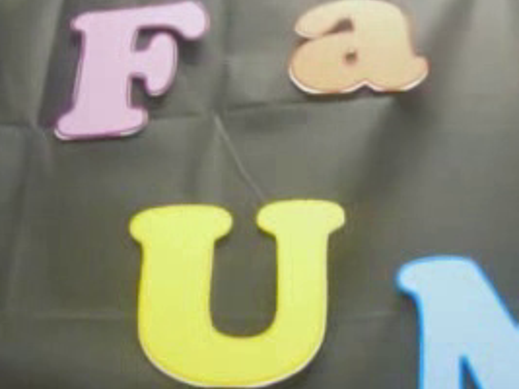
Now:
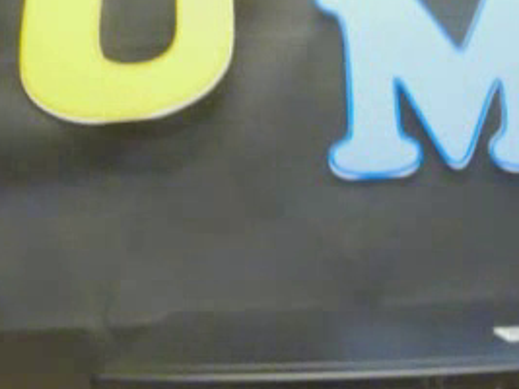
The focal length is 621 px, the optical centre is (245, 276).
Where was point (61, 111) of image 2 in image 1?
[174, 373]
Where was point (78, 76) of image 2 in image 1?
[190, 343]
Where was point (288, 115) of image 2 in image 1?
[368, 386]
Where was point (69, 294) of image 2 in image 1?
out of view
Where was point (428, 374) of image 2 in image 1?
out of view
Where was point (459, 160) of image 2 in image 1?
out of view
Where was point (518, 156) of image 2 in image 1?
out of view
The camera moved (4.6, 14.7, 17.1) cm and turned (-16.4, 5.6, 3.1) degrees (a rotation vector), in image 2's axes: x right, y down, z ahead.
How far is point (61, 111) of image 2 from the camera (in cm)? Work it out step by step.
Match in image 1: (174, 373)
Lens distortion: too large to triangulate
Estimated depth ≈ 78.5 cm
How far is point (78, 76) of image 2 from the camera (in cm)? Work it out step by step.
Match in image 1: (190, 343)
Lens distortion: too large to triangulate
Estimated depth ≈ 78.4 cm
